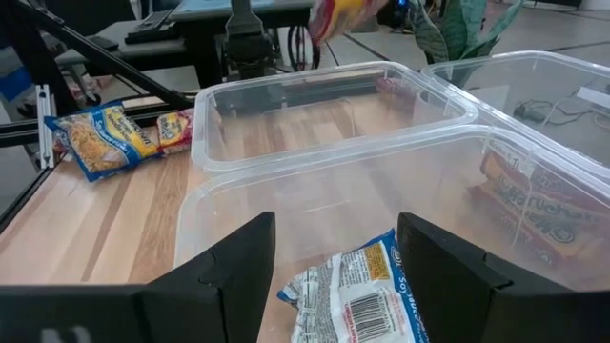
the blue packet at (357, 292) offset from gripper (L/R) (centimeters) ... right 3
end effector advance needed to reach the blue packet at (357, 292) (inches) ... 3
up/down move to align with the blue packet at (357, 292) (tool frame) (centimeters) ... down 10
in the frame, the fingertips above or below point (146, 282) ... above
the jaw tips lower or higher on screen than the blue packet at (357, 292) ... higher
